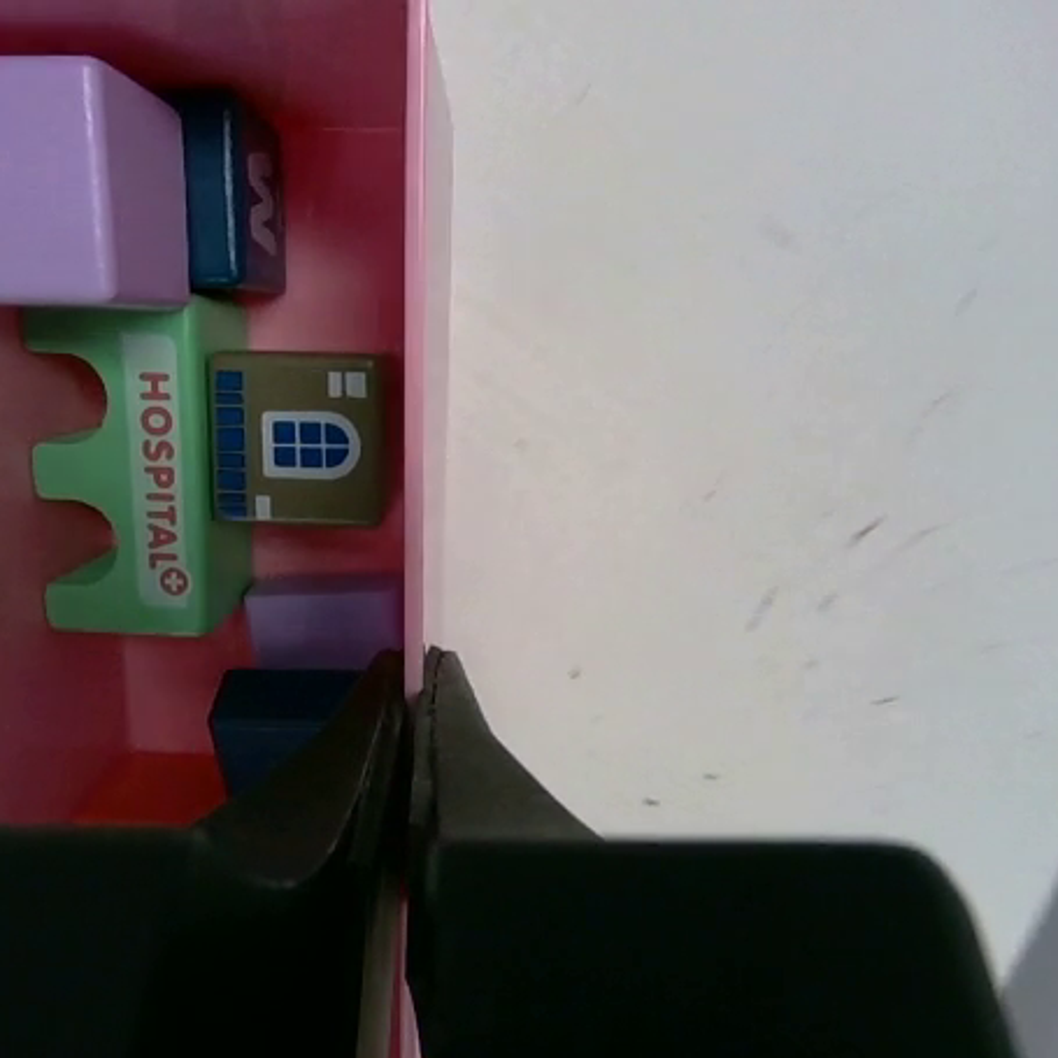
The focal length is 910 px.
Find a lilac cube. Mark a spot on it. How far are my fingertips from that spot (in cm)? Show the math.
Where the fingertips would meet: pixel (417, 673), depth ≈ 14.9 cm
Lilac cube: pixel (33, 168), depth ≈ 11.1 cm
Ahead = object depth - fingertip depth = 11.1 - 14.9 = -3.8 cm
Right of the fingertips ≈ -4.6 cm
Down from the fingertips ≈ -6.6 cm
Straight-line distance = √(ahead² + right² + down²) = √((-3.8)² + (-4.6)² + (-6.6)²) = 8.9 cm
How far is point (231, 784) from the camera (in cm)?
16.2
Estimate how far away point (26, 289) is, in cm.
11.4
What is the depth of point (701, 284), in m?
0.256
